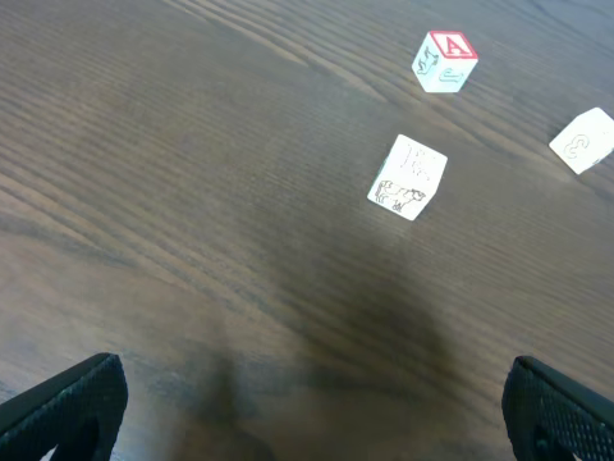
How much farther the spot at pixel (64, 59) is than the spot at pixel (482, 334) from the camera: 3.4 centimetres.
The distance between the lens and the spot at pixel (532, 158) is 29.2 centimetres.
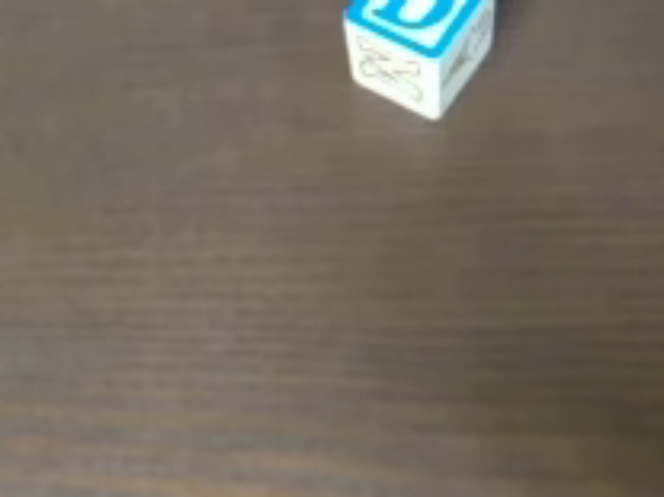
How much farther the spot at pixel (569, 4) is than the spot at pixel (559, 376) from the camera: 4.4 centimetres.
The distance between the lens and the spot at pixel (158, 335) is 28.6 centimetres.
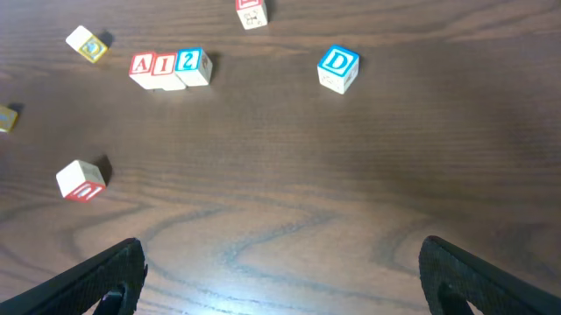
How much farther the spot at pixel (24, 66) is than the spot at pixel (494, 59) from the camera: 14.9 centimetres.
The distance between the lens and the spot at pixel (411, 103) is 27.6 centimetres.
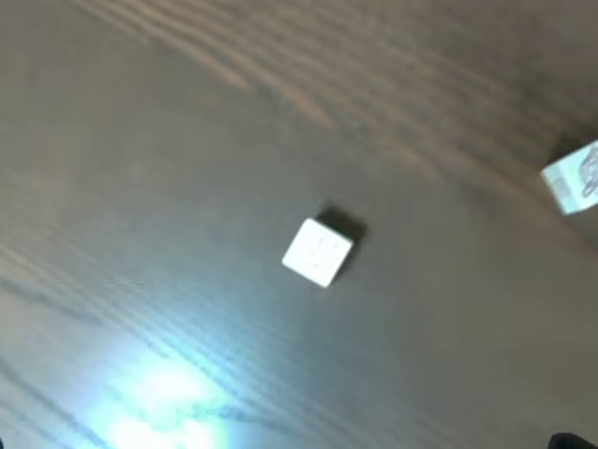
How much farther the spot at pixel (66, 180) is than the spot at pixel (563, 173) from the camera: 5.7 centimetres.
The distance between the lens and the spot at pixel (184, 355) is 36.9 centimetres.
